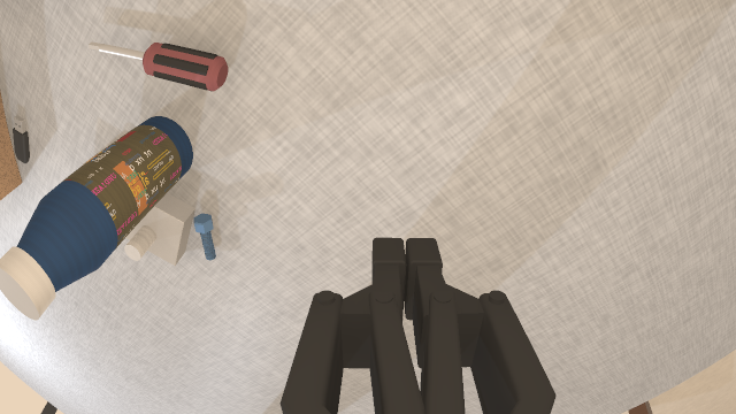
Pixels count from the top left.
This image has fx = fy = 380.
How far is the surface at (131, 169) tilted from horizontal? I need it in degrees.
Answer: 90 deg
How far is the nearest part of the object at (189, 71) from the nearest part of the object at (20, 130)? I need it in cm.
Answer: 12.1 cm
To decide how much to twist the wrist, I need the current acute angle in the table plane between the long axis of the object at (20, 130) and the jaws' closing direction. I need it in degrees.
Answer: 65 deg
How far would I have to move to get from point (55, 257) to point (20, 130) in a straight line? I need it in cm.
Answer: 20.4 cm
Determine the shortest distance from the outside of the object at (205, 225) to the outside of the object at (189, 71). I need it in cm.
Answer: 9.1 cm
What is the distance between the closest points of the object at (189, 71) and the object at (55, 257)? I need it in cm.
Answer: 2.9 cm
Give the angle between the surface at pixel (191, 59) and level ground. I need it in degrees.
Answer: 52 deg
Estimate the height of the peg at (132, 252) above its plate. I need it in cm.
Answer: 2.2 cm
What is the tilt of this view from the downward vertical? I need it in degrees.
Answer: 34 deg
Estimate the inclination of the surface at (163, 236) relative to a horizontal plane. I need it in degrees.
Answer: 0 deg
